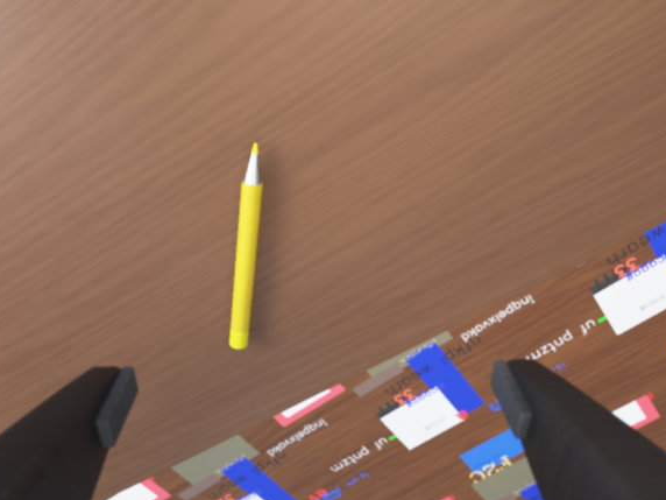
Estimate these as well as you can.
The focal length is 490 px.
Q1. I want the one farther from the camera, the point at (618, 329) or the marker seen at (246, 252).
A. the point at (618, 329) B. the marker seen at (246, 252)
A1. A

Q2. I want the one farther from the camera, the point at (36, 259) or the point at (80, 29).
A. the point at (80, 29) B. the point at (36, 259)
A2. B

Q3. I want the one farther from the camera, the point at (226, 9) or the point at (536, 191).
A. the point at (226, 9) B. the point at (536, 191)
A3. B

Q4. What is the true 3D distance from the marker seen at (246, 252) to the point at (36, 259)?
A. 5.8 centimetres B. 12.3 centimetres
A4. B

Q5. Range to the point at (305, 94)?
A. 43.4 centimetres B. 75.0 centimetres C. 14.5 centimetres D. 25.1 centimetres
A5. D

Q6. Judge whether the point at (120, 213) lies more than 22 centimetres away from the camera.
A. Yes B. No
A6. A

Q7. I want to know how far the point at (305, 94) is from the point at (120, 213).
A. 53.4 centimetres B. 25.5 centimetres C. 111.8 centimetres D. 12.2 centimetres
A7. D

